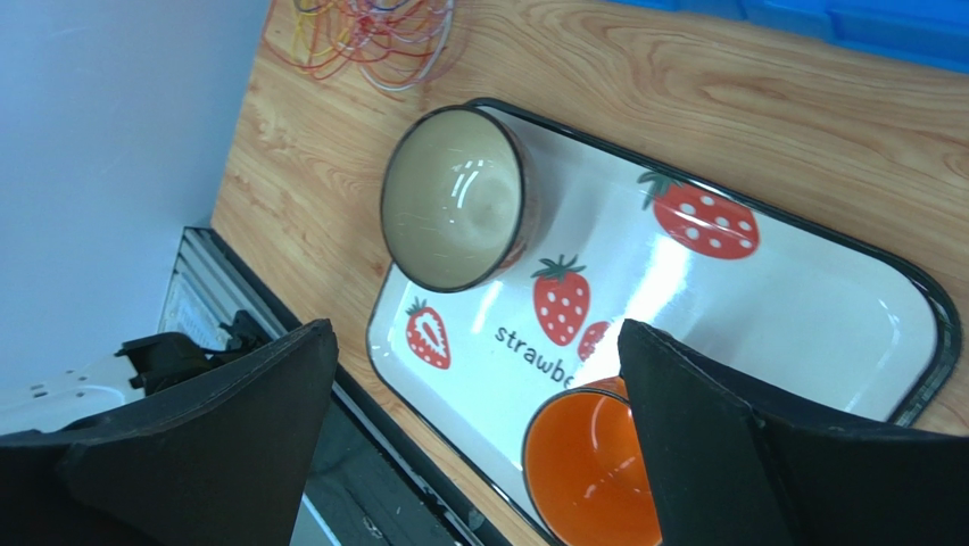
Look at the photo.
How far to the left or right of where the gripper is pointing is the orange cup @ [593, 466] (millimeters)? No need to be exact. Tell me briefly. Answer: About 74mm right.
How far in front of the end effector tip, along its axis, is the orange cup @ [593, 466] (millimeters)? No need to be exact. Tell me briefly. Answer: 21mm or so.
